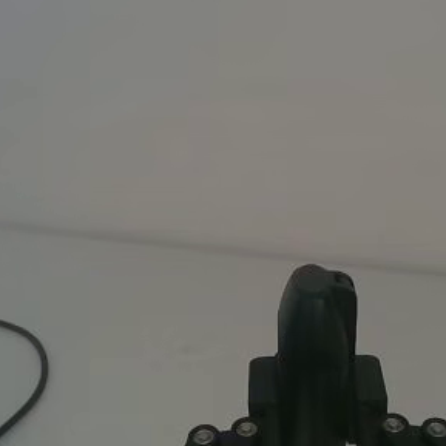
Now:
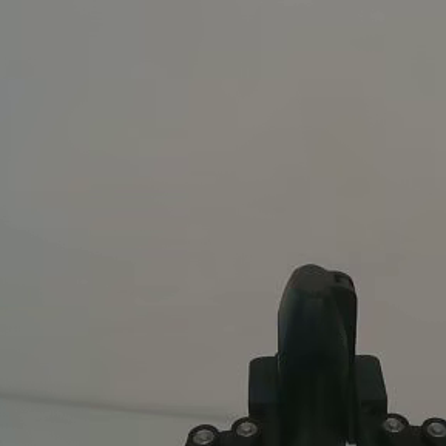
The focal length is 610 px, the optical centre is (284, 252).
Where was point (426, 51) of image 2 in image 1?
out of view
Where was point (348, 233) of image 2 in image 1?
[281, 46]
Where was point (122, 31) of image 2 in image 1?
out of view
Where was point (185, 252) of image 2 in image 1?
[118, 57]
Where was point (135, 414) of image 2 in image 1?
[66, 222]
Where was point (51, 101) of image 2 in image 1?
out of view
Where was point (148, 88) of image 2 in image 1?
out of view
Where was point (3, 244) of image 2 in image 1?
out of view
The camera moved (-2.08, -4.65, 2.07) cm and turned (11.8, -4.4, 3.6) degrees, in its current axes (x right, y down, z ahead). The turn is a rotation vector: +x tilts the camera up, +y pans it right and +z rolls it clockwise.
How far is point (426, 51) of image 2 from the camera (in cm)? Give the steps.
Same point in image 1: out of view, so can't triangulate
Estimated depth ≈ 41.1 cm
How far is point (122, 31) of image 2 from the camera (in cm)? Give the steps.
Same point in image 1: out of view, so can't triangulate
Estimated depth ≈ 44.6 cm
